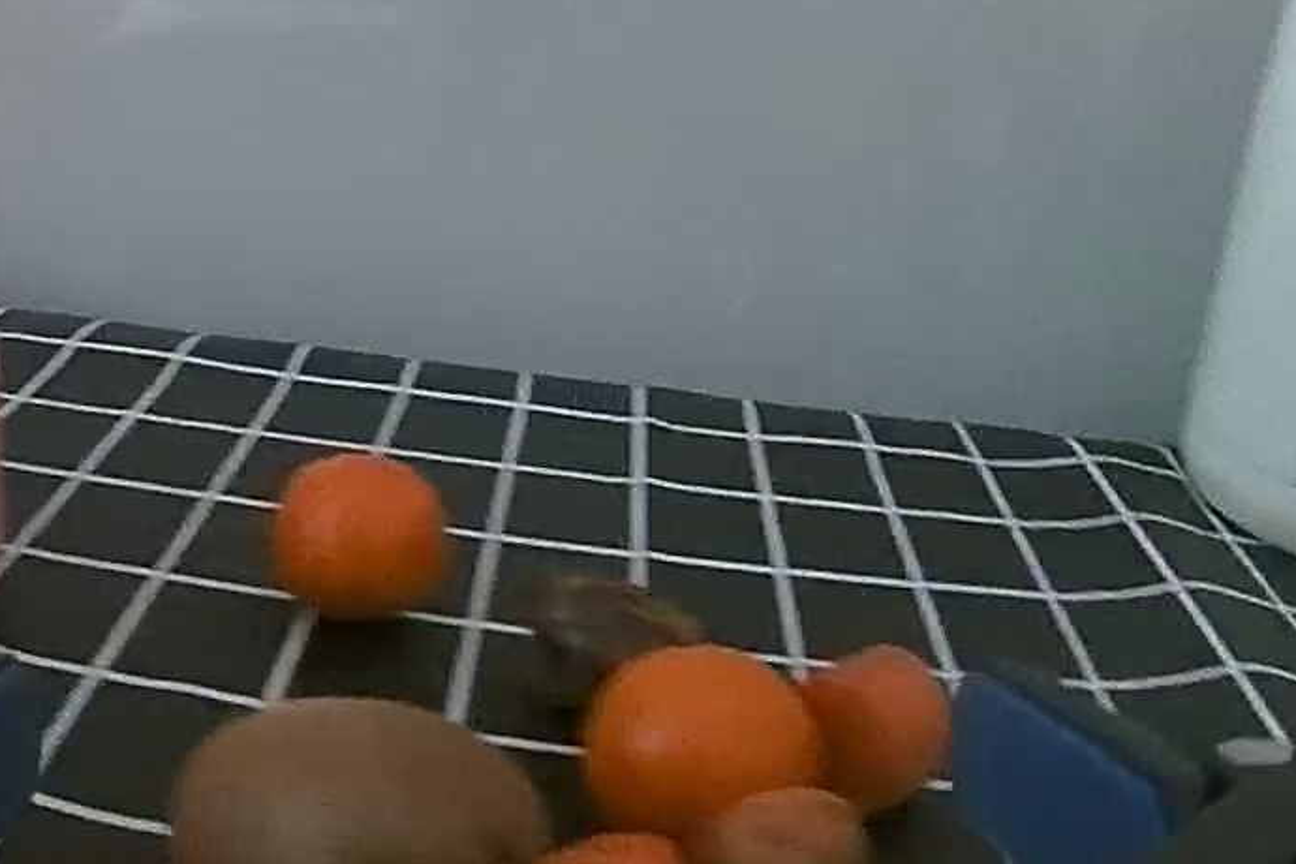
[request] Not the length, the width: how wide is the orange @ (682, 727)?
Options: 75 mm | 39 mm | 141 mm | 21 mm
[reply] 39 mm
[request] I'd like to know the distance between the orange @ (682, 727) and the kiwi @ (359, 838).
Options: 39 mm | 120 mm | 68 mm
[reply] 68 mm
